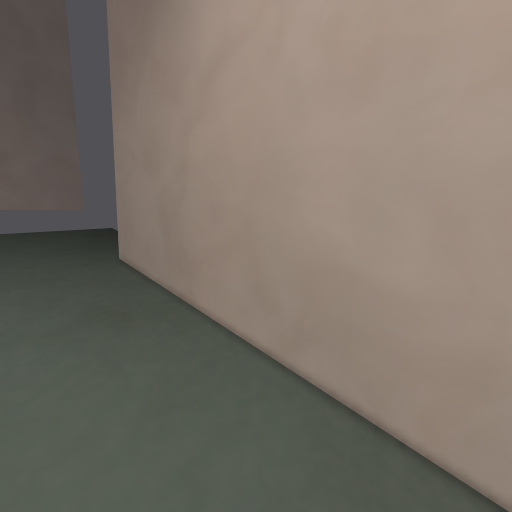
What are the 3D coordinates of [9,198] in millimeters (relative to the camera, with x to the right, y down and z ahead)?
(-2835, -661, 2817)

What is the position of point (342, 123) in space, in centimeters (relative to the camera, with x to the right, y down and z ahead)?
(22.1, -33.8, 62.5)

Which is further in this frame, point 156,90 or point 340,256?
point 156,90

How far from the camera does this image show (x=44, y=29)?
2675 mm

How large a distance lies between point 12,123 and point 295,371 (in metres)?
3.827

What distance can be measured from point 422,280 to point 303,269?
309 mm

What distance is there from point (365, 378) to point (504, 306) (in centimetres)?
36.6

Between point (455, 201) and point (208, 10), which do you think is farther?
point (208, 10)

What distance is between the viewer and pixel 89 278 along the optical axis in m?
1.369

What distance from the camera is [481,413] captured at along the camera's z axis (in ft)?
1.730

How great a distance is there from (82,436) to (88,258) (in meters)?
1.370

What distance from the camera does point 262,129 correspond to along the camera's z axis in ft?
2.577

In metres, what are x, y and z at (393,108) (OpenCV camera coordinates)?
(0.309, -0.331, 0.550)

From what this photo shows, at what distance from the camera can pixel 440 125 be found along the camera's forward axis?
1.648ft

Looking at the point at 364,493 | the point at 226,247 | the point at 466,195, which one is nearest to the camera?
the point at 466,195

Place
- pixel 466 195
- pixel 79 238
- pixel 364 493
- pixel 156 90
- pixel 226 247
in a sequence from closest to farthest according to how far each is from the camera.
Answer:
pixel 466 195
pixel 364 493
pixel 226 247
pixel 156 90
pixel 79 238

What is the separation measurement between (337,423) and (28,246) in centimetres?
220.8

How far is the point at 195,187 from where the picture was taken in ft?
3.448

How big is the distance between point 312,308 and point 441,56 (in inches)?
25.70

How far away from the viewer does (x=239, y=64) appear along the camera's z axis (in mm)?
807

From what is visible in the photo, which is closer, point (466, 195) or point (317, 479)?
point (466, 195)

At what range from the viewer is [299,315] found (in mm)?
797

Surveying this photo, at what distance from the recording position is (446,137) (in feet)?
1.637
